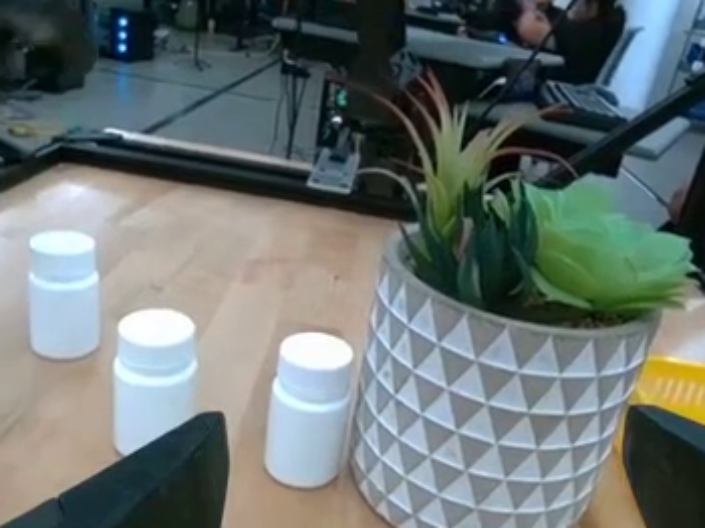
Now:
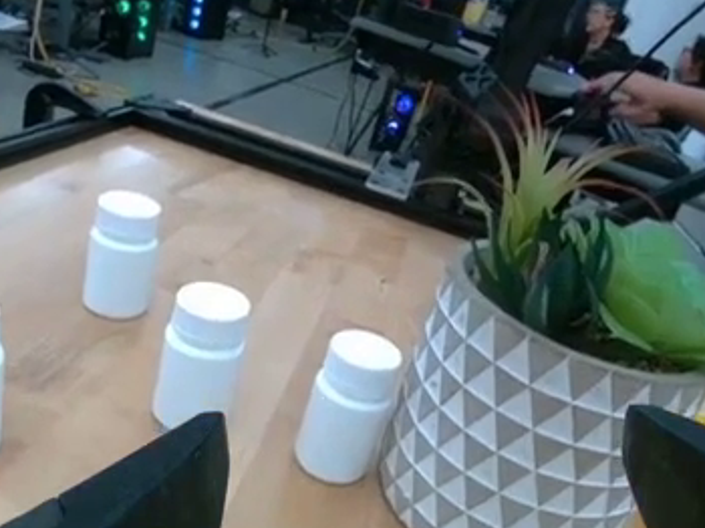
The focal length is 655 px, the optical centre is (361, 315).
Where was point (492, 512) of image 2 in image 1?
[463, 491]
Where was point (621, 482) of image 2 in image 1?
[583, 441]
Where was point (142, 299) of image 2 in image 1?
[93, 335]
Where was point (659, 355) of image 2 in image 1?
[599, 310]
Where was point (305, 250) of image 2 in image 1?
[254, 260]
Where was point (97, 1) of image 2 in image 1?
[19, 39]
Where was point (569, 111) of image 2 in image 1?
[501, 81]
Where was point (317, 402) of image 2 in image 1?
[277, 410]
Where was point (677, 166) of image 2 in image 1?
[612, 118]
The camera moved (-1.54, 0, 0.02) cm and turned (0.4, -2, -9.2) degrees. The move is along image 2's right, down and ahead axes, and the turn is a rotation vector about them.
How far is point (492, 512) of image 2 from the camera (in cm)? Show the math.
Match in image 1: (463, 491)
Lens distortion: small
Without the rotation = (463, 491) rotated by (-0.4, 2, 9.2) degrees = (457, 513)
Parallax in x = 457 - 492 = -35 px
Pixels from centre = 457 - 361 = 96 px
Depth = (focal length * move right - pixels from centre * move ahead) / parallax = (655 * (-1.54) - 96 * 0.02) / (-35) = (-1008.7 - 1.92) / (-35) = -1010.62 / (-35) = 28.9 cm
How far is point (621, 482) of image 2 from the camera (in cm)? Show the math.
Match in image 1: (583, 441)
Lens distortion: small
Without the rotation = (583, 441) rotated by (-0.4, 2, 9.2) degrees = (585, 483)
Parallax in x = 585 - 621 = -36 px
Pixels from centre = 585 - 361 = 224 px
Depth = (focal length * move right - pixels from centre * move ahead) / parallax = (655 * (-1.54) - 224 * 0.02) / (-36) = (-1008.7 - 4.48) / (-36) = -1013.18 / (-36) = 28.1 cm
